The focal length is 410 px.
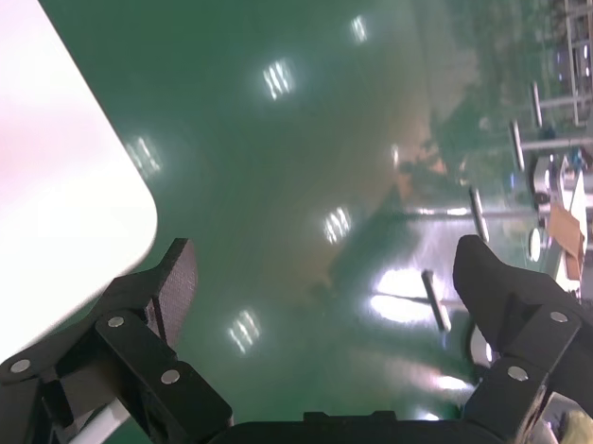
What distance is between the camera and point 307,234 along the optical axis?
634mm

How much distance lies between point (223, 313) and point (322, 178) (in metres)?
0.282

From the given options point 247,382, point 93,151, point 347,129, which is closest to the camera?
point 93,151

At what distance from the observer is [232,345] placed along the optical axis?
19.98 inches

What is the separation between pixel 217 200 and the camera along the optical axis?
497 millimetres

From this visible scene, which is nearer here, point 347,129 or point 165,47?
point 165,47

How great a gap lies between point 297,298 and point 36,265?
1.168 feet

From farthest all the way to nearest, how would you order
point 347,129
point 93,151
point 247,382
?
point 347,129, point 247,382, point 93,151

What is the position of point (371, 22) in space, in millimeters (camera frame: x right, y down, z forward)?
(150, -401, 825)

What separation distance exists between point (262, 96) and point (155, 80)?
0.166 metres

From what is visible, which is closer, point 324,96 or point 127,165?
point 127,165

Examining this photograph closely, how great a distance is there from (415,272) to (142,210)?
2.291 feet

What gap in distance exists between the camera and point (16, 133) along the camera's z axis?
0.328 m

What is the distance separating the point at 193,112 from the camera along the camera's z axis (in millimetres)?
473

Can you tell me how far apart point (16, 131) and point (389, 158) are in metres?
0.682

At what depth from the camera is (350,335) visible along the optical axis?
0.718m

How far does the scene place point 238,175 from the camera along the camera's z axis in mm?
526

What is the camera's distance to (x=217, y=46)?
503mm

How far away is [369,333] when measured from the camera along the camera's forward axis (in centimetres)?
76.9

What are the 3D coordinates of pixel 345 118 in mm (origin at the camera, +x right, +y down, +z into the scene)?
(87, -184, 734)

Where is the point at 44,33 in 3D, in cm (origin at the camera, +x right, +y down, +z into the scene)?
(-21.1, -15.8, 34.7)

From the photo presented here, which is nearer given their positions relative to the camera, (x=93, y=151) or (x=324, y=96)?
(x=93, y=151)

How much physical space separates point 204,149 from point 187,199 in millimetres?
65
